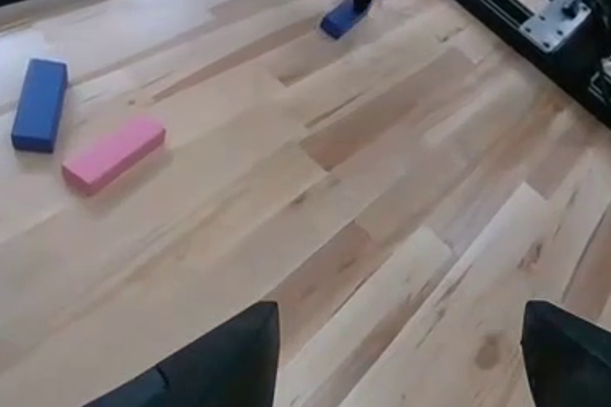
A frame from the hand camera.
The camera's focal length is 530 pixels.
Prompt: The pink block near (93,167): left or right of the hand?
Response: Left

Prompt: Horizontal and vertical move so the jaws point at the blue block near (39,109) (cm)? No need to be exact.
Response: Left 23 cm; up 1 cm

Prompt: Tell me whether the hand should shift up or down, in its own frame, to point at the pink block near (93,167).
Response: Down

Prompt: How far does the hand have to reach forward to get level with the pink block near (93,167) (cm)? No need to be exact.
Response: 25 cm

